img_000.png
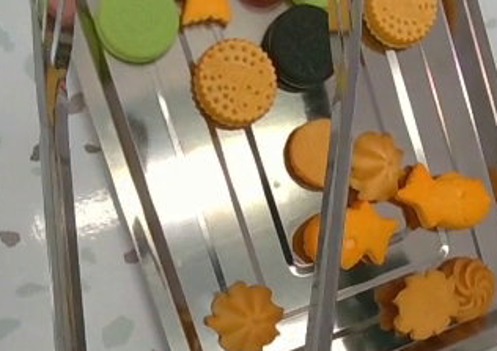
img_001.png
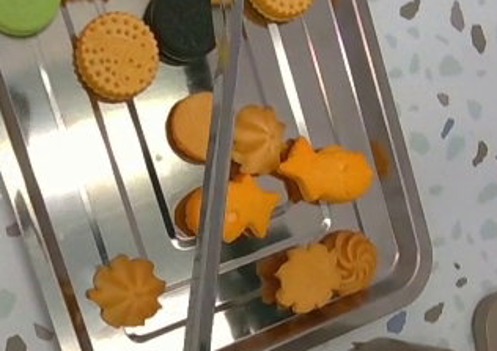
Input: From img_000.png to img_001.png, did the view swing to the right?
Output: yes
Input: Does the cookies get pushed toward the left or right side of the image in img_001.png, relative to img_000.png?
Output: left
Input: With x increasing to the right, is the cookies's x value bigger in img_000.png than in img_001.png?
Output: yes
